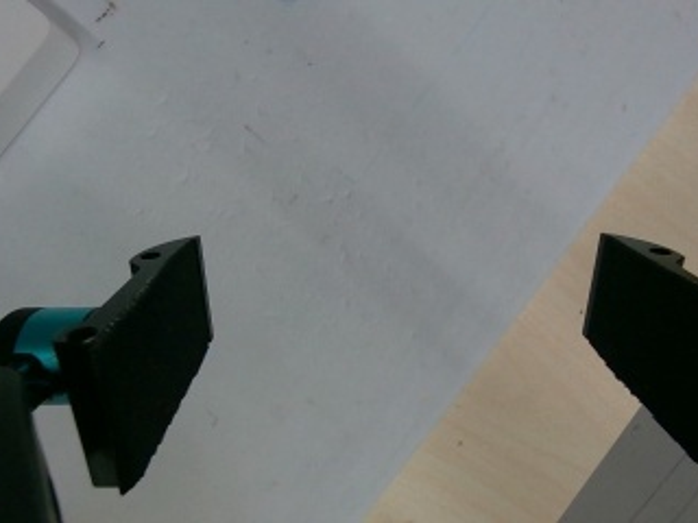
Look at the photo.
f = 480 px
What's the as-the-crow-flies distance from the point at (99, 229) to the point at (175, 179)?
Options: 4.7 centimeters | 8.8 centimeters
4.7 centimeters
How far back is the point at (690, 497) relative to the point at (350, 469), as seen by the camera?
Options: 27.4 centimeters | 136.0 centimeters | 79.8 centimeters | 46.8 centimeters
79.8 centimeters
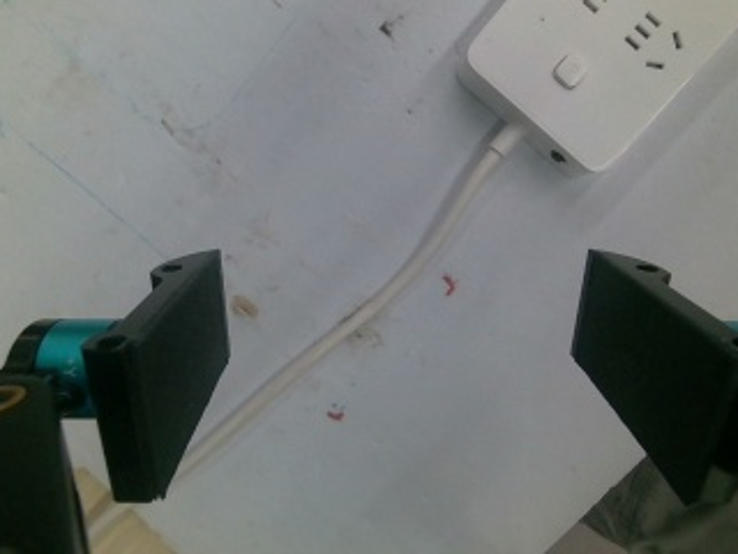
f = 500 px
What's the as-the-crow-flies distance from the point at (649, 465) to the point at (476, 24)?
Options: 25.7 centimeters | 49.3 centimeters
25.7 centimeters
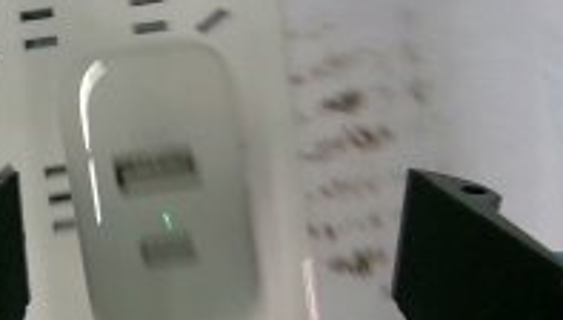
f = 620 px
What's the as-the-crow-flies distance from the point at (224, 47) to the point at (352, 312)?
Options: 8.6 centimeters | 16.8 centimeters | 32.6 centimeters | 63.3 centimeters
8.6 centimeters
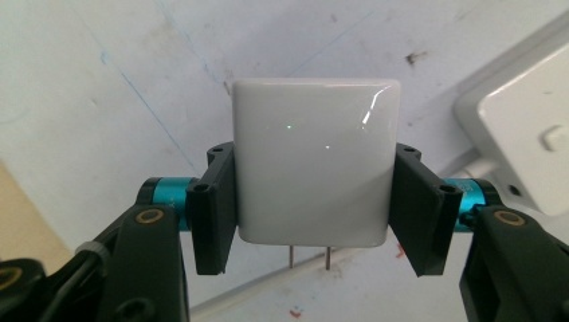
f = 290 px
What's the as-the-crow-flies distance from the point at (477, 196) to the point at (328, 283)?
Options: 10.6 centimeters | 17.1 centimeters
17.1 centimeters
